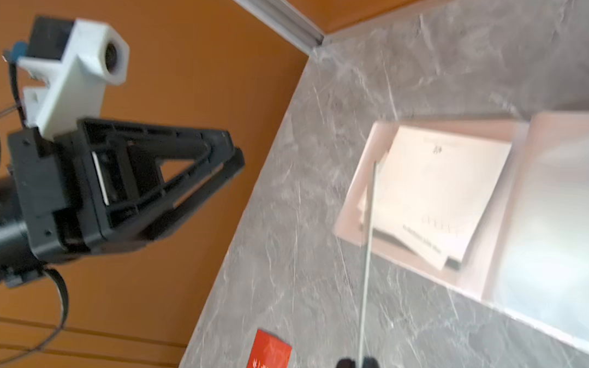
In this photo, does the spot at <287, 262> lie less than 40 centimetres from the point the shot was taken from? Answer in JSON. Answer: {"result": false}
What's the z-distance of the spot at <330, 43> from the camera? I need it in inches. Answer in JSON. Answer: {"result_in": 26.9}
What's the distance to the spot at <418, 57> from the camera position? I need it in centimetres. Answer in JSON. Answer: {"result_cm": 44.9}
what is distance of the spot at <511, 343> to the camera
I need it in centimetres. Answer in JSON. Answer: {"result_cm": 24.4}
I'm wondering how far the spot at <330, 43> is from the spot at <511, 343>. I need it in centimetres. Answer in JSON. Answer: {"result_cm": 57.0}
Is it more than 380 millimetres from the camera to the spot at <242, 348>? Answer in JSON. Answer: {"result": true}
